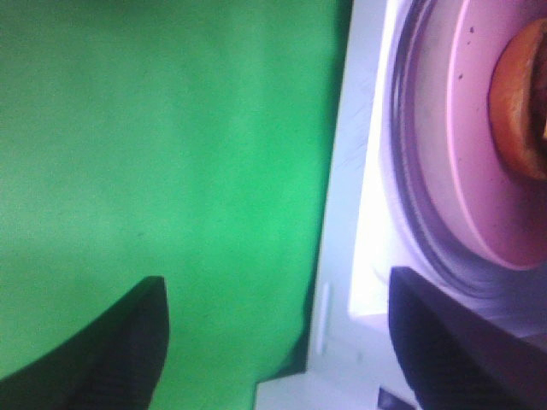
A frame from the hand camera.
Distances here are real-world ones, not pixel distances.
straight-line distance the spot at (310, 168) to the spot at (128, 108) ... 11.4 cm
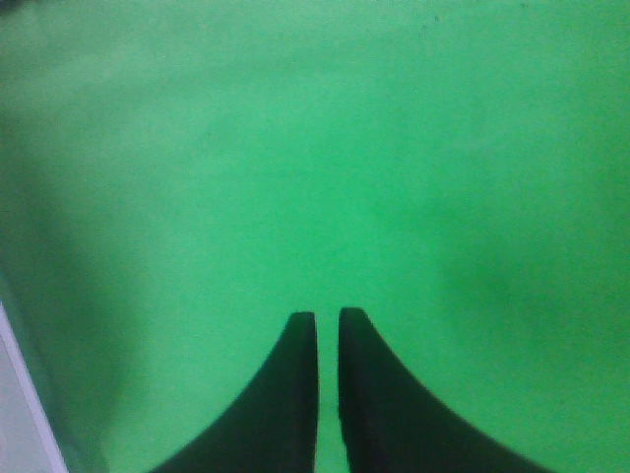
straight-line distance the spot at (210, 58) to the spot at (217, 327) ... 13.0 cm
